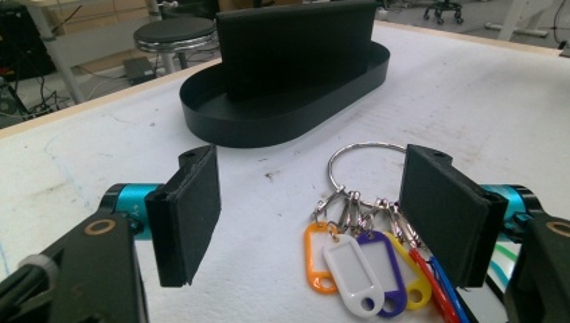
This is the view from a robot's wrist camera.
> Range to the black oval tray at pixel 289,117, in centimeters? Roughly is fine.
Approx. 27 cm
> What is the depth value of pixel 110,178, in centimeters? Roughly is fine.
Approx. 25 cm
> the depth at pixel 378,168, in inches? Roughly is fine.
Approx. 10 in
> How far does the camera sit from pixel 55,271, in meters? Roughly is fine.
Approx. 0.06 m
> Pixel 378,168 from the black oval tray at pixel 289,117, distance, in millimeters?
Approx. 90 mm
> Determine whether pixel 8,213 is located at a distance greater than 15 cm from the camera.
Yes
